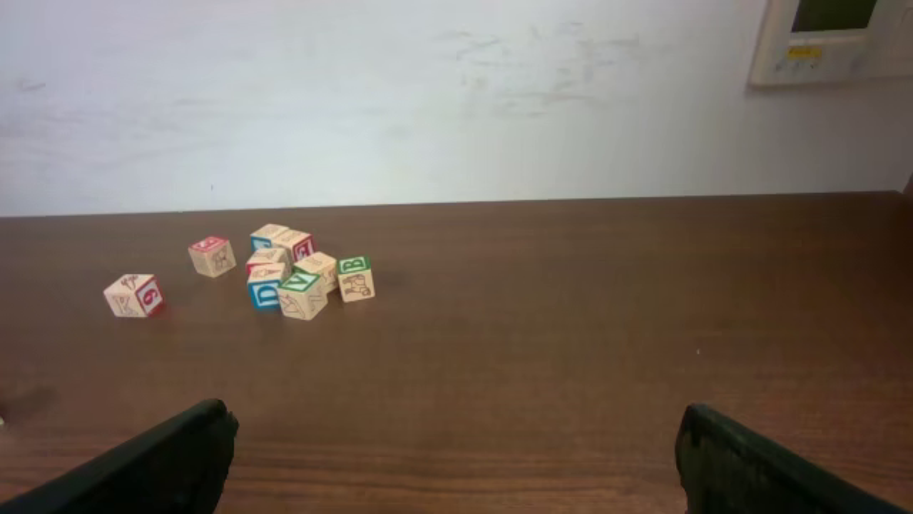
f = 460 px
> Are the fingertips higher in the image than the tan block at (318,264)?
no
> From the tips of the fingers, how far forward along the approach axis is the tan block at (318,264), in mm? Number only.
323
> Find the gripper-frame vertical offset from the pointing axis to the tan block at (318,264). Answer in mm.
down 119
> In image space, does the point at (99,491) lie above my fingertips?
no
